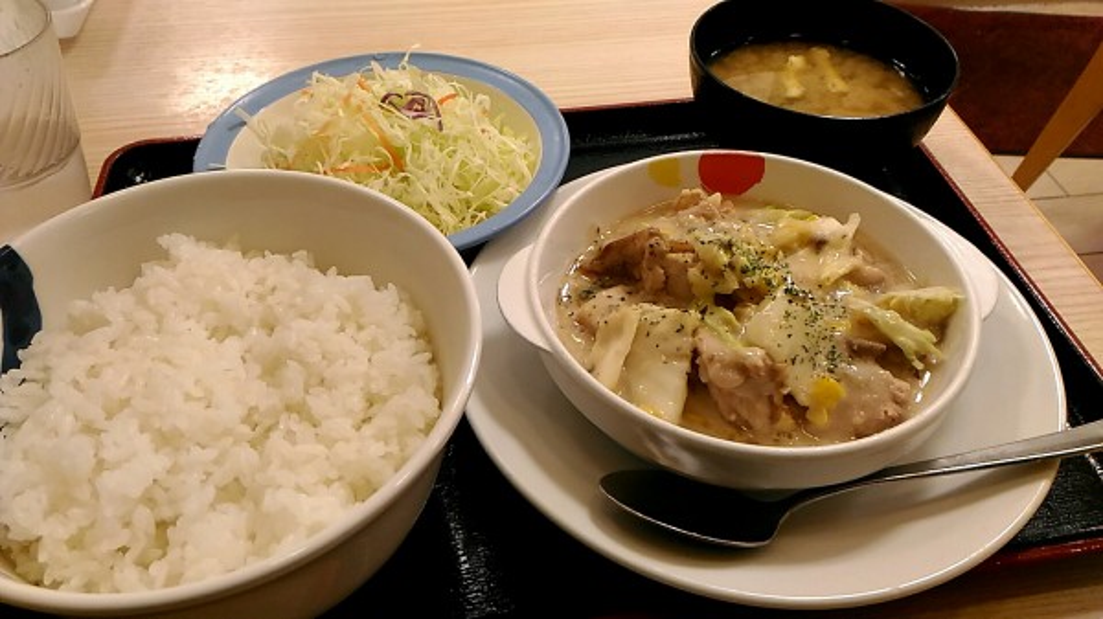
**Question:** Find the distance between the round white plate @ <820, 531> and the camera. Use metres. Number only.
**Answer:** 0.458

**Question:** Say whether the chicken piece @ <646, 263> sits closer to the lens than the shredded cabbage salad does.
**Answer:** yes

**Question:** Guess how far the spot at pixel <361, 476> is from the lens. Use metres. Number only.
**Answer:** 0.428

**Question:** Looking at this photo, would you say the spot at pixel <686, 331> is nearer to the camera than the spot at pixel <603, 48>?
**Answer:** yes

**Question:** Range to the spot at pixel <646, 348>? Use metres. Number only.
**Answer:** 0.485

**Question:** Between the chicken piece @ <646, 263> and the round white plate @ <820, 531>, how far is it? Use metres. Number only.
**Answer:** 0.125

